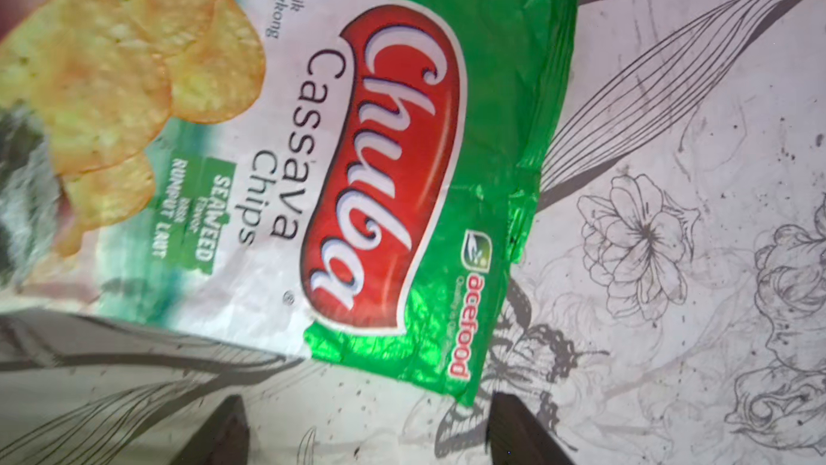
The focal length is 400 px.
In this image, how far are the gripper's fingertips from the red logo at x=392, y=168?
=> ~9.8 cm
